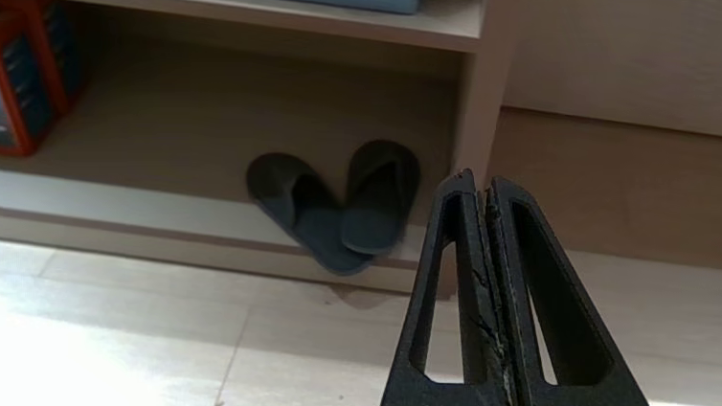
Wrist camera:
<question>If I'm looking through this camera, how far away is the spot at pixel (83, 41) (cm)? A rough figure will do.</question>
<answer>117</answer>
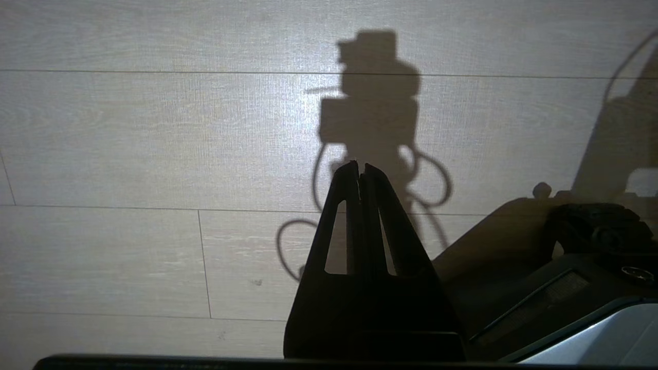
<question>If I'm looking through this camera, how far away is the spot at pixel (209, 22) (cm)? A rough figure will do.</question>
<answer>43</answer>
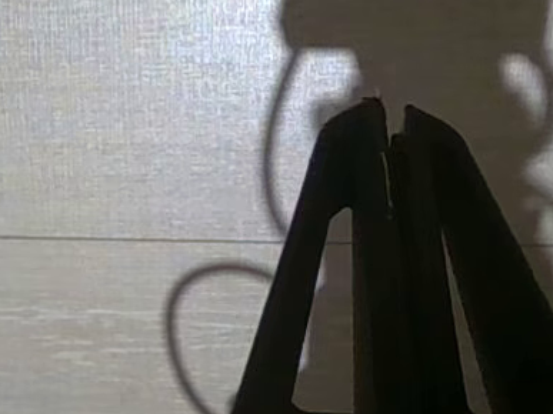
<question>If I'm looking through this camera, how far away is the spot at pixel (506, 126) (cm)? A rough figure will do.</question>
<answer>47</answer>
